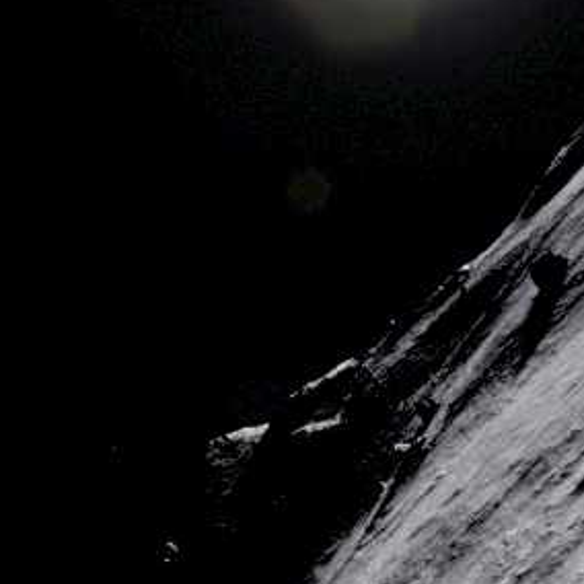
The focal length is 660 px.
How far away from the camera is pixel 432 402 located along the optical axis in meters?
34.3

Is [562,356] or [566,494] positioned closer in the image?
[566,494]

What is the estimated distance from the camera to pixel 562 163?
211ft

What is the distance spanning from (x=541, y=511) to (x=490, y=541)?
1346 mm

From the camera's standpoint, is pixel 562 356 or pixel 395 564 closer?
pixel 395 564

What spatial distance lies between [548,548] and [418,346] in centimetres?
4859

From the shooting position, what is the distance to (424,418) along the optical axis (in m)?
34.5

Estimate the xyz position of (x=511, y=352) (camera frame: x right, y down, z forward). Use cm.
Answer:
(828, 228, 2486)

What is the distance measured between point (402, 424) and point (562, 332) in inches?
910

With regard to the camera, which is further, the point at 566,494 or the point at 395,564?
the point at 395,564

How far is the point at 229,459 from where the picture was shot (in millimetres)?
75088

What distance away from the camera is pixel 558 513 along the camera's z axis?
7308 mm

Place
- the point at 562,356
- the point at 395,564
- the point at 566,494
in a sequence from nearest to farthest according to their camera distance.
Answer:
the point at 566,494 → the point at 395,564 → the point at 562,356

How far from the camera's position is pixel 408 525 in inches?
700

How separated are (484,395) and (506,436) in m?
9.49

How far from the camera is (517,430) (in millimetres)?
13703

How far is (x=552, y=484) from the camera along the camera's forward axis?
27.4 ft

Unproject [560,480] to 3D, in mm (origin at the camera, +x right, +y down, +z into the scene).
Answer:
(3312, 2313, 8147)

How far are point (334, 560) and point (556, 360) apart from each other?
67.5ft

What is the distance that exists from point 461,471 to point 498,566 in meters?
9.00

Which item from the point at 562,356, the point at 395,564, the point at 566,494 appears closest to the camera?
the point at 566,494

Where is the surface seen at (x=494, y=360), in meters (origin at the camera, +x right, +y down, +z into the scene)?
(8.29, 2.80, 26.90)

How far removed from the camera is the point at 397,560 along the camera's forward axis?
14819mm
